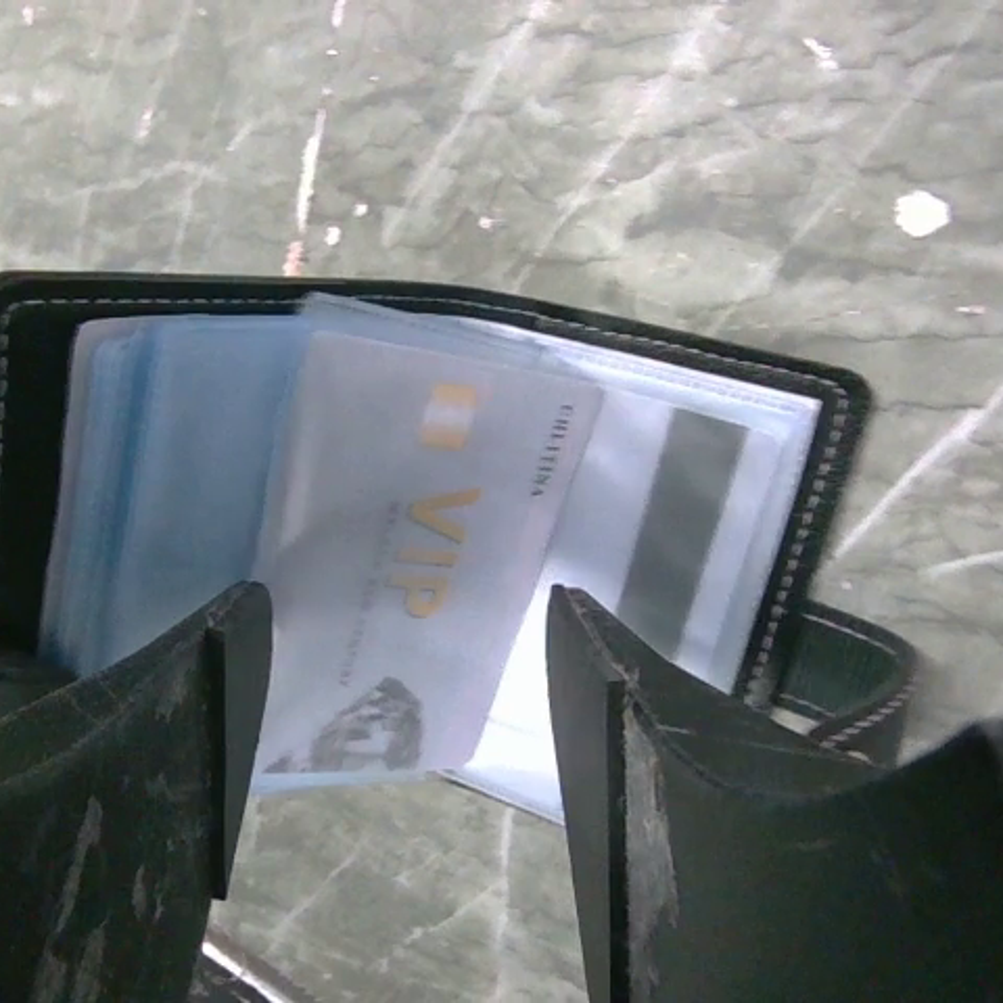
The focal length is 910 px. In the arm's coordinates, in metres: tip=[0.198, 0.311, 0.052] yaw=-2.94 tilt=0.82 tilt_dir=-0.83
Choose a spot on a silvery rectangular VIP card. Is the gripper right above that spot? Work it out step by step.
Silvery rectangular VIP card: pixel (435, 439)
Where the gripper would land: (471, 576)
Error right in the picture ≈ 0.000 m
Error up in the picture ≈ 0.028 m
Picture right, in the arm's axes = (cos(yaw), sin(yaw)) = (cos(-2.94), sin(-2.94)) = (-0.980, -0.200)
Picture up, in the arm's axes = (-sin(yaw), cos(yaw)) = (0.200, -0.980)
Move = error right * picture right + error up * picture up = 0.000 * (-0.980, -0.200) + 0.028 * (0.200, -0.980) = (0.006, -0.027) m
Goal = tip + move = (0.198, 0.311) + (0.006, -0.027) = (0.204, 0.284) m
Distance to move = sqrt(0.006^2 + (-0.027)^2) = 0.028 m
Lined up (within 0.02 m)? 0.028 >= 0.02, so no
